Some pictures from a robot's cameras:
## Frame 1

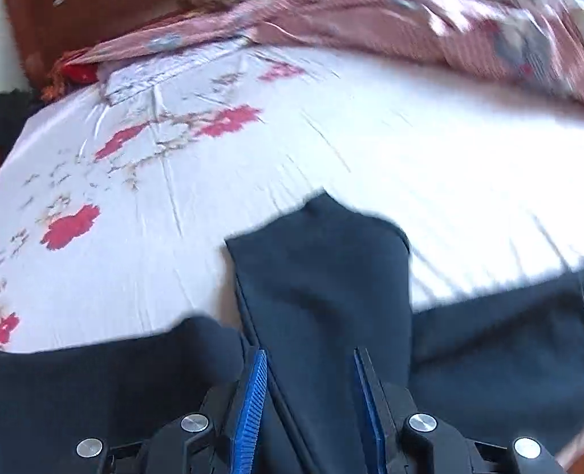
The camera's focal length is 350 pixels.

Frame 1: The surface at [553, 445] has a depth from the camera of 168 millimeters.
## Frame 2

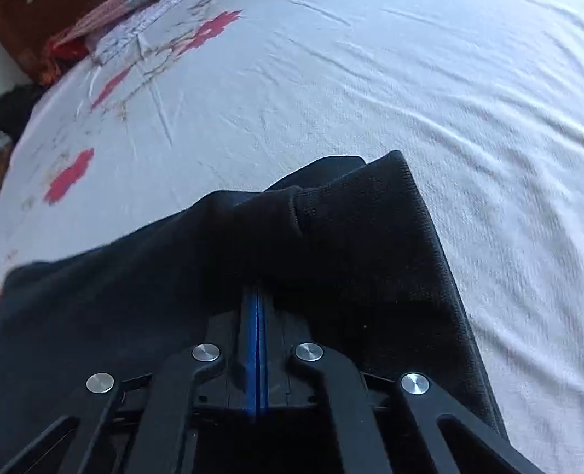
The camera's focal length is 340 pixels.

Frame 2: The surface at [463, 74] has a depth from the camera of 192 millimeters.
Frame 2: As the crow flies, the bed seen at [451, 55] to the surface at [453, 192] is 125 millimeters.
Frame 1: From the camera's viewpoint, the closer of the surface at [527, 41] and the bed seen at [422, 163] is the bed seen at [422, 163].
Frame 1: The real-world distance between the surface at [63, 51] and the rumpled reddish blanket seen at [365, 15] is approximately 1482 millimeters.
